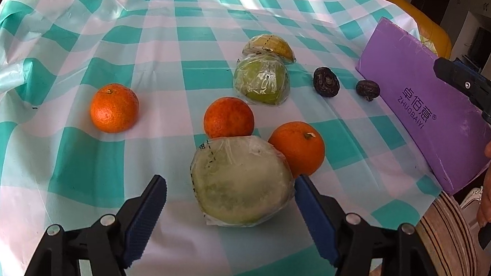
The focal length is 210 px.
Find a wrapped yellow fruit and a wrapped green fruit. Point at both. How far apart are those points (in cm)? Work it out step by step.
Wrapped yellow fruit: at (267, 45), depth ~ 21.2 cm
Wrapped green fruit: at (261, 83), depth ~ 19.7 cm
Gap across the image ~ 4.7 cm
Depth gap = 21.2 - 19.7 = 1.5 cm
Distance = sqrt(gap across the image**2 + depth gap**2) = sqrt(4.7**2 + 1.5**2) = 4.9 cm
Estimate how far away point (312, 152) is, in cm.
13.5
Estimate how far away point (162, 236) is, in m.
0.109
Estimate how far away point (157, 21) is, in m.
0.315
